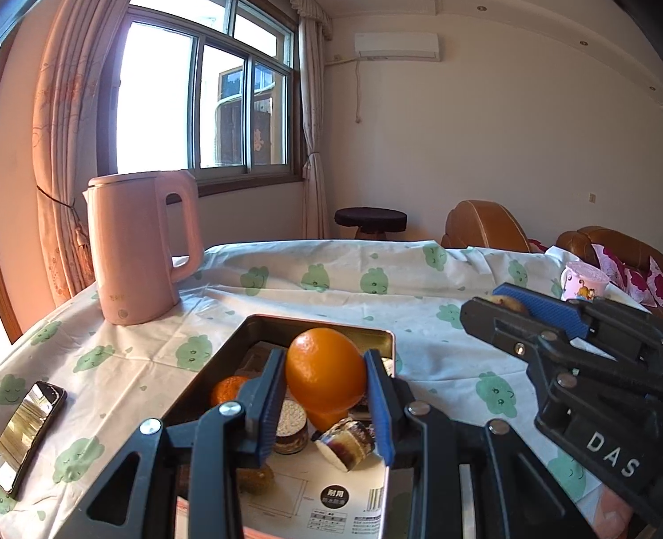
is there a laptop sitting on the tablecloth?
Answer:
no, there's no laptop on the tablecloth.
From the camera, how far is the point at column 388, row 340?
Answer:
0.245 m
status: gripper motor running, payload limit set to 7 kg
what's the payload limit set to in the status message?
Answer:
7 kg
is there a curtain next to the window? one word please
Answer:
yes
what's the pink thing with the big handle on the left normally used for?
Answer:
boiling water
